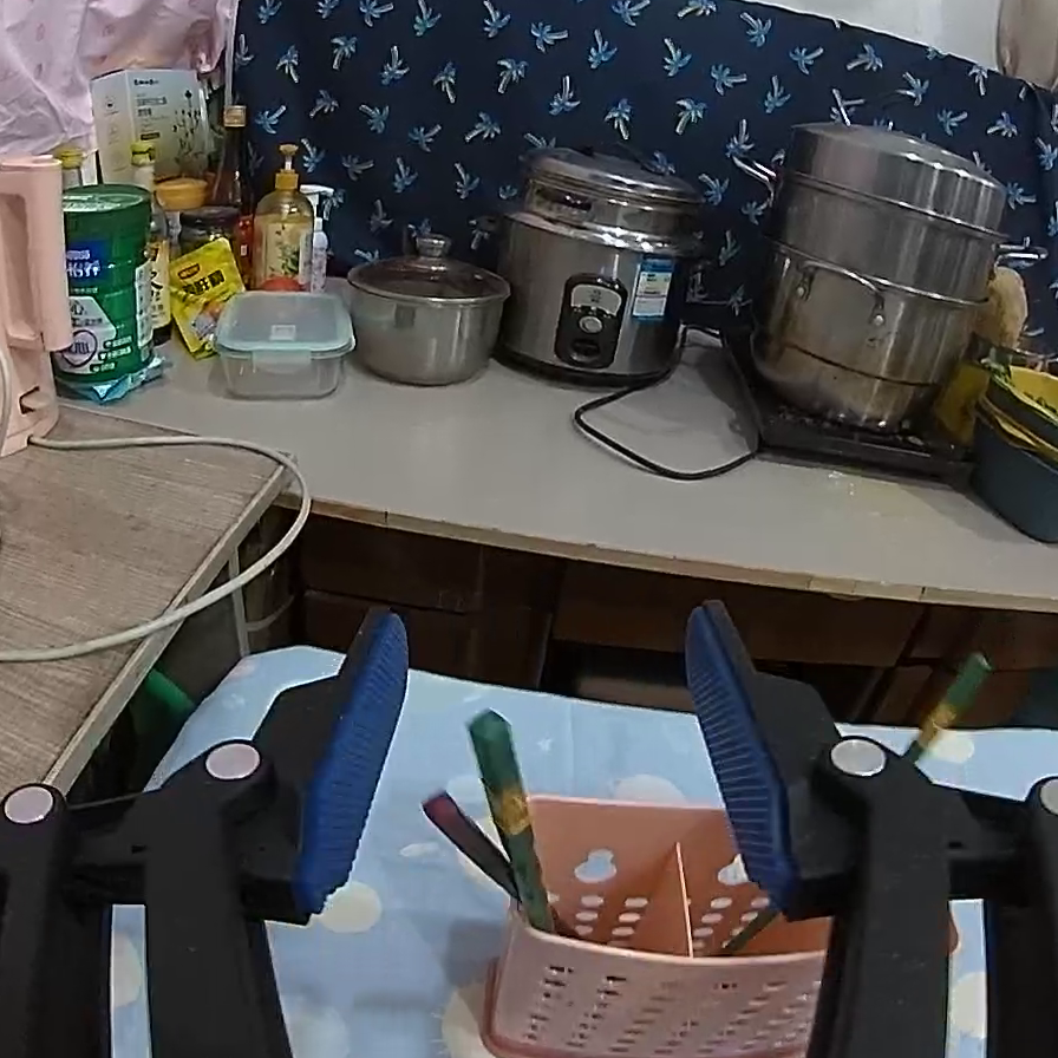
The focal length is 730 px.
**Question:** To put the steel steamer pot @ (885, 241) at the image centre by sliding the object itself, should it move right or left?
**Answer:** left

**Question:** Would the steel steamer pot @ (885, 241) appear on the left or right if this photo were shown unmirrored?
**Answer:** right

